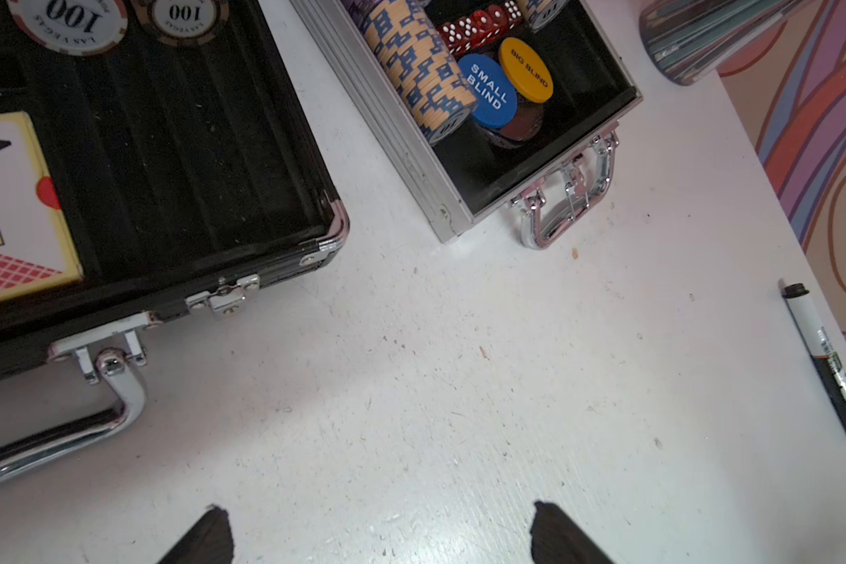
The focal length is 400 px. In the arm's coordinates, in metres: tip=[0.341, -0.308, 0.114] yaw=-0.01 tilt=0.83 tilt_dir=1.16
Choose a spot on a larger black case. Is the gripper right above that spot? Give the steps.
Larger black case: pixel (175, 163)
Where the gripper would land: (290, 483)
Offset right in the image ≈ -0.064 m
Offset up in the image ≈ 0.132 m
Image right, in the arm's axes = (cos(yaw), sin(yaw)) = (cos(-0.01), sin(-0.01)) = (1.000, -0.010)
Image up, in the arm's axes = (-sin(yaw), cos(yaw)) = (0.010, 1.000)
Move = offset right × image right + offset up × image up = -0.064 × (1.000, -0.010) + 0.132 × (0.010, 1.000) = (-0.063, 0.133) m
Target = tip + move = (0.341, -0.308) + (-0.063, 0.133) = (0.278, -0.175) m
Length of the move = √((-0.063)² + 0.133²) = 0.147 m
Lined up (within 0.02 m)? 0.147 ≥ 0.02, so no
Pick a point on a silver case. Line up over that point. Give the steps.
Silver case: pixel (358, 83)
Where the gripper would land: (290, 483)
Offset right in the image ≈ 0.023 m
Offset up in the image ≈ 0.201 m
Image right, in the arm's axes = (cos(yaw), sin(yaw)) = (cos(-0.01), sin(-0.01)) = (1.000, -0.010)
Image up, in the arm's axes = (-sin(yaw), cos(yaw)) = (0.010, 1.000)
Move = offset right × image right + offset up × image up = 0.023 × (1.000, -0.010) + 0.201 × (0.010, 1.000) = (0.025, 0.201) m
Target = tip + move = (0.341, -0.308) + (0.025, 0.201) = (0.366, -0.107) m
Length of the move = √(0.025² + 0.201²) = 0.203 m
Lined up to begin with (within 0.02 m)? 0.203 ≥ 0.02, so no
